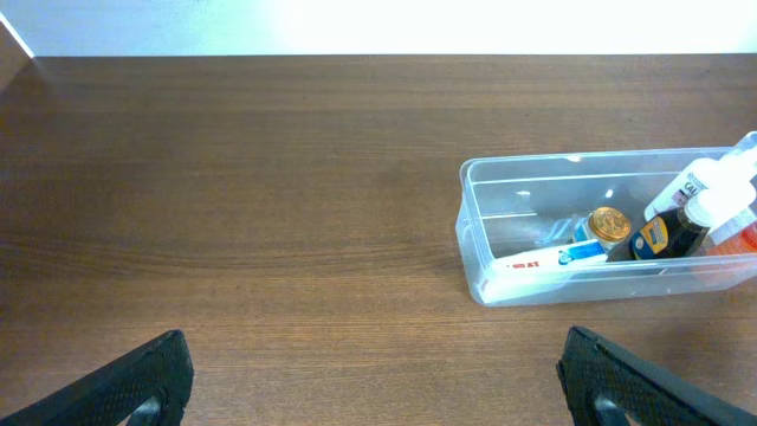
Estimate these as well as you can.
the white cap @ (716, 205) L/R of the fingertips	right
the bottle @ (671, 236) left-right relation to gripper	right
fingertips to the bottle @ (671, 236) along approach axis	26.3cm
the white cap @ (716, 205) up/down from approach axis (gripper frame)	down by 7.4cm
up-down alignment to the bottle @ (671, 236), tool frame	down by 11.6cm
